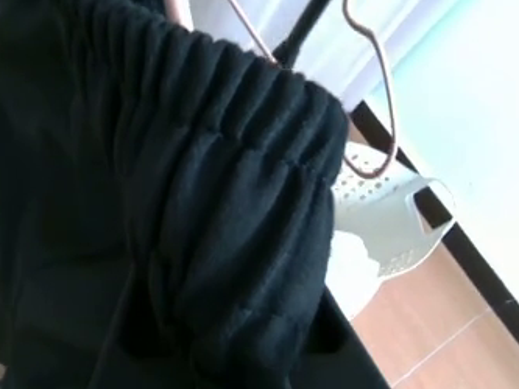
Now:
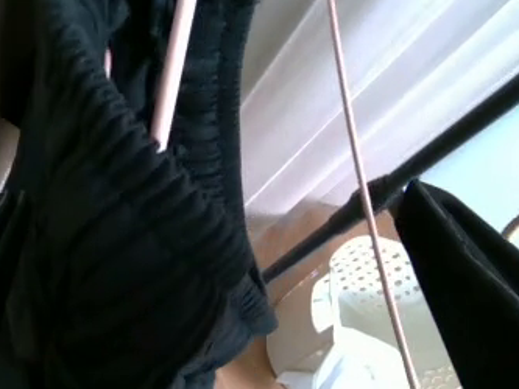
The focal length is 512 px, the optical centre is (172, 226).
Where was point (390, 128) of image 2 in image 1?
[336, 31]
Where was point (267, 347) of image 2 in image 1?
hidden
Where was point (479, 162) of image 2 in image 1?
[433, 62]
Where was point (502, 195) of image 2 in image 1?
[456, 91]
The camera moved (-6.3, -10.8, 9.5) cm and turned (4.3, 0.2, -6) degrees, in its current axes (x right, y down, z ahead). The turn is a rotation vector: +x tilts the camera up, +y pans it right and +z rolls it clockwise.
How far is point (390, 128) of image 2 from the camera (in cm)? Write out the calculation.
Match in image 1: (336, 31)
Lens distortion: small
Corrected for the turn = (336, 31) rotated by (-4.3, -0.2, 6) degrees = (347, 91)
Disparity in x = 347 − 390 = -43 px
Pixels from centre = 347 − 172 = 175 px
Depth = (focal length × move right − pixels from centre × move ahead) ÷ disparity = (512 × (-6.3) − 175 × 9.5) ÷ (-43) = (-3225.6 − 1662.5) ÷ (-43) = -4888.1 ÷ (-43) = 113.7 cm
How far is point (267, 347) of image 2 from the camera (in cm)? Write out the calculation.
Match in image 1: hidden, so can't triangulate
Depth by eye ≈ 130.4 cm
